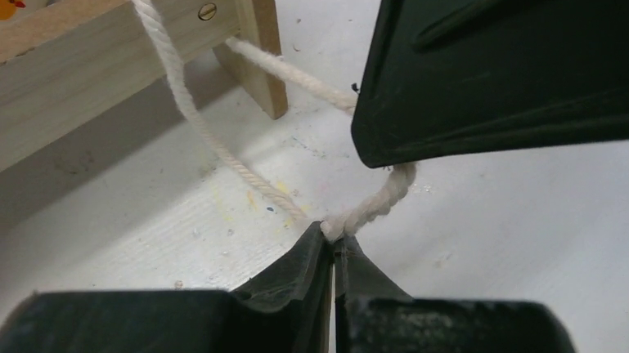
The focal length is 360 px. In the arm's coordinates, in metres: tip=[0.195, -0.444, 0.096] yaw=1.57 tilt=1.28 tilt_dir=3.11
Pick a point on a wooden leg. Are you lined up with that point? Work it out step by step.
Wooden leg: pixel (256, 10)
Spot straight below the gripper: (332, 230)
Gap right in the picture ~ -0.040 m
Gap up in the picture ~ 0.100 m
Picture right, in the arm's axes = (cos(yaw), sin(yaw)) = (cos(1.57), sin(1.57)) = (0.001, 1.000)
Picture up, in the arm's axes = (-sin(yaw), cos(yaw)) = (-1.000, 0.001)
Move = gap right * picture right + gap up * picture up = -0.040 * (0.001, 1.000) + 0.100 * (-1.000, 0.001) = (-0.100, -0.040) m
Target = tip + move = (0.195, -0.444) + (-0.100, -0.040) = (0.095, -0.484) m
Distance to move = sqrt((-0.100)**2 + (-0.040)**2) = 0.108 m
Lined up (within 0.02 m)? 0.108 >= 0.02, so no
